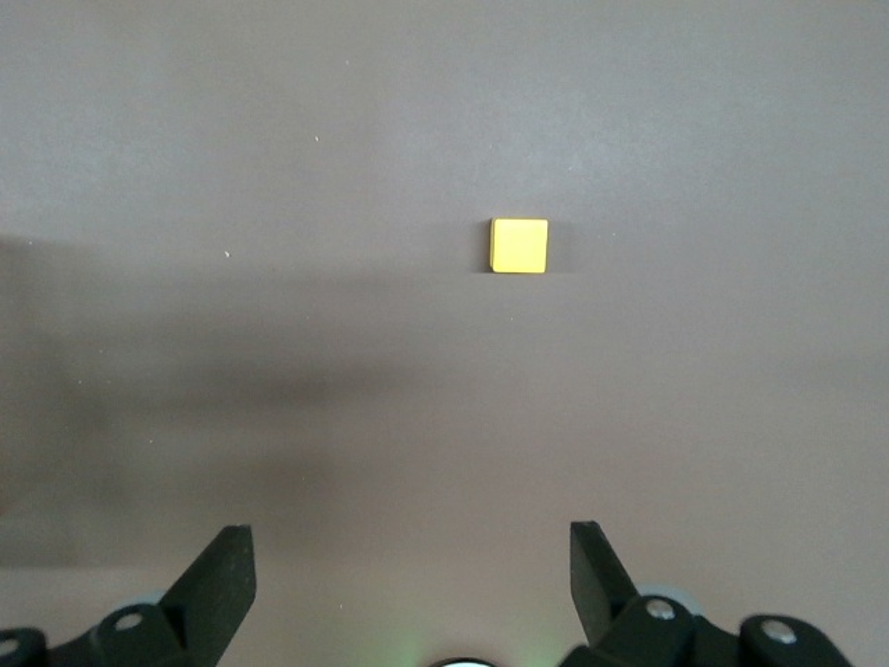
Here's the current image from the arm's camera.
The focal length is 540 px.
Operator: How wide does the hand have to open to take the yellow block located at [517, 239] in centimeters? Roughly is fine.
Robot: around 5 centimetres
